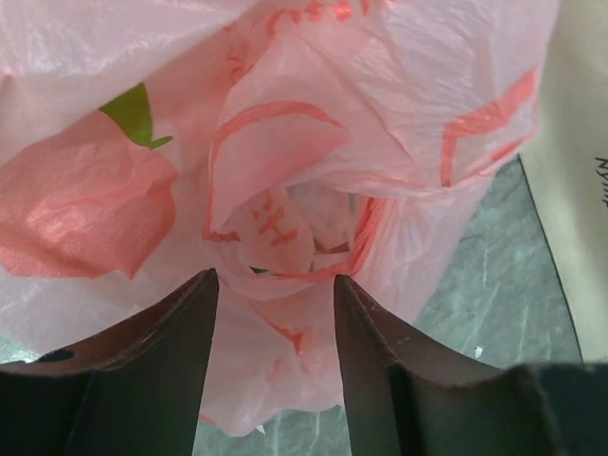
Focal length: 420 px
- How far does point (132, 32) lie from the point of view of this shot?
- About 11.1 centimeters from the camera.
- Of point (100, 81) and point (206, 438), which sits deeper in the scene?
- It's point (206, 438).
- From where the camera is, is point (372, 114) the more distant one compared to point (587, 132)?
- No.
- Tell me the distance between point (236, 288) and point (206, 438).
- Looks like 12.5 centimeters.
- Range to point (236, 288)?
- That's 16.7 centimeters.
